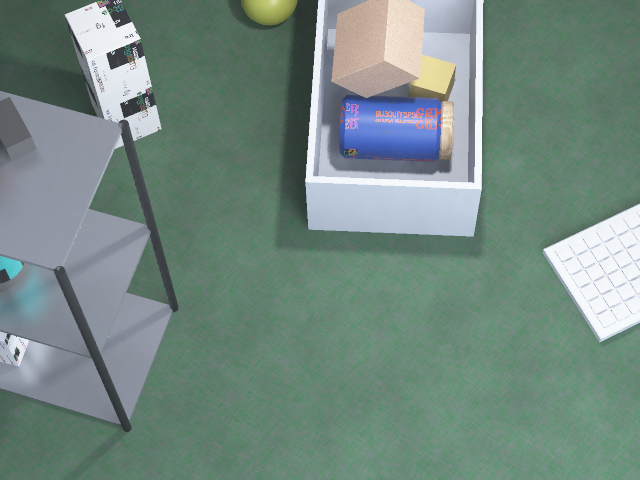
[request] How far off is the box seen at (378, 46) from the jar seen at (396, 128)?
A. 0.2 m
B. 0.1 m
[reply] B
[request] Tell me how far into the scene the block seen at (14, 131) sits, measured from the camera.
A. 0.6 m
B. 2.7 m
C. 1.3 m
D. 0.3 m
[reply] C
[request] Compute the depth of the box seen at (378, 46) in camera coordinates.
A. 5.0 m
B. 1.6 m
C. 2.9 m
[reply] B
[request] which of the point at (21, 170) and the jar seen at (396, 128) does the camera see from farther away
A. the point at (21, 170)
B. the jar seen at (396, 128)
[reply] B
[request] The point at (421, 179) is how far from the camera?
A. 0.6 m
B. 1.1 m
C. 1.8 m
[reply] C
[request] The point at (590, 140) — depth?
A. 1.8 m
B. 3.4 m
C. 6.4 m
D. 0.9 m
[reply] A
